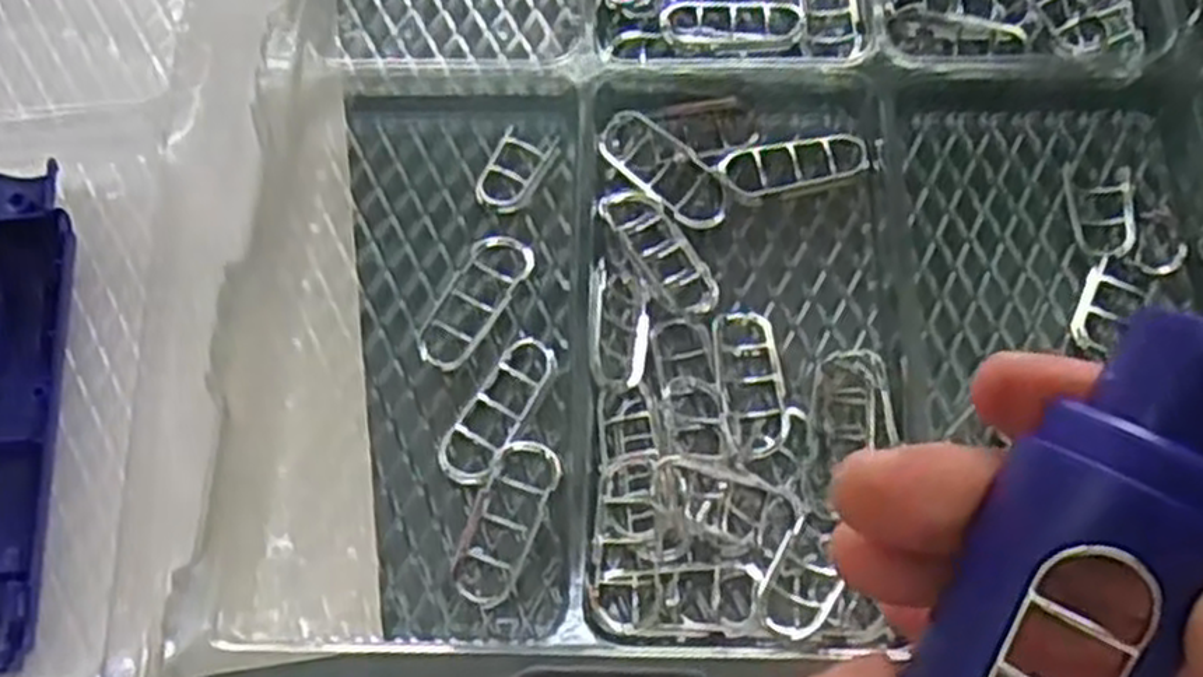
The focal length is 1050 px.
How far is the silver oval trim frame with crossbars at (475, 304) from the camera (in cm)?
36.0
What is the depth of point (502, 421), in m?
0.339
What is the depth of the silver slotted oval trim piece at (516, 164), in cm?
38.0
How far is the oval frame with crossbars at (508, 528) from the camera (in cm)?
32.9
